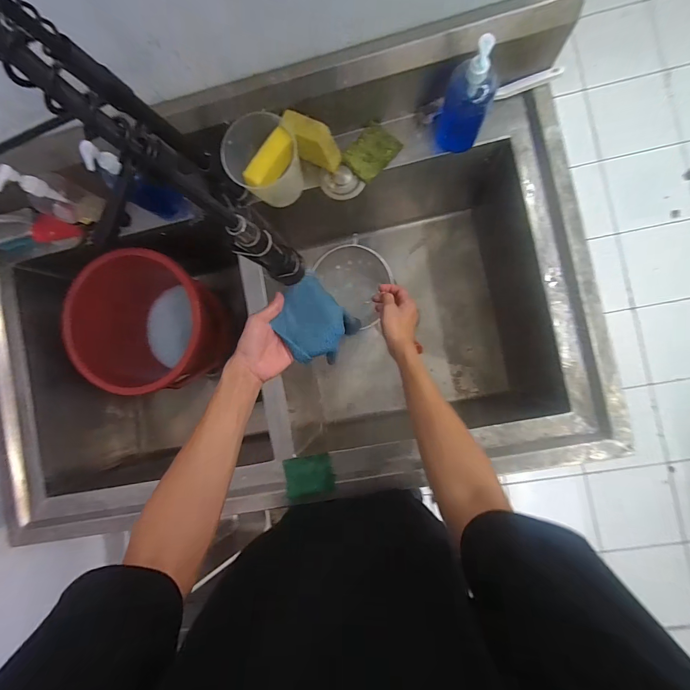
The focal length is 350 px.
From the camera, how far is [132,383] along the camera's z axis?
0.886 metres

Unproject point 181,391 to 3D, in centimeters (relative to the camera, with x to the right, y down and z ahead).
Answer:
(-52.0, 14.9, 112.4)

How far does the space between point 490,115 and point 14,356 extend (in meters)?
1.047

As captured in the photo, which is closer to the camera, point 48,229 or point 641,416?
point 48,229

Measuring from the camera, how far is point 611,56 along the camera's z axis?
1489mm

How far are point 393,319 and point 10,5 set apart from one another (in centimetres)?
51.3

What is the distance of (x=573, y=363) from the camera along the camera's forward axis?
1.976ft

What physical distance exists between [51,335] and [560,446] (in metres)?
1.045

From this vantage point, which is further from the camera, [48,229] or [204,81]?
[48,229]

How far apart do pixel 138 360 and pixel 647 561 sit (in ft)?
6.397

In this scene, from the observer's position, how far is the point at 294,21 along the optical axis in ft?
1.753

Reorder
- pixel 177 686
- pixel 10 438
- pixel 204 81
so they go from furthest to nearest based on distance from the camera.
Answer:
pixel 10 438 → pixel 204 81 → pixel 177 686

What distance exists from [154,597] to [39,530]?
0.569 metres

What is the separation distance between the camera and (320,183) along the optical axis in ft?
2.187

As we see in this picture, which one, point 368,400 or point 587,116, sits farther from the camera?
point 587,116

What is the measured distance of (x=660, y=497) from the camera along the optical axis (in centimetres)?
134.4

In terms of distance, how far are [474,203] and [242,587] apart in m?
0.888

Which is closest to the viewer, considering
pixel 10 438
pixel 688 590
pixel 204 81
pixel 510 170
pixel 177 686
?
pixel 177 686

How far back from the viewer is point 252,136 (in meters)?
0.593

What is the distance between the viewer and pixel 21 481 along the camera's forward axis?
74.7 cm

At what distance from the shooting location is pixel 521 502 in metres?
1.574

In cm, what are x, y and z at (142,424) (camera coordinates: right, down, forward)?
(-58.4, 23.1, 101.9)

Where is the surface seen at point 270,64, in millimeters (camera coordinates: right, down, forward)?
(-115, -436, 548)
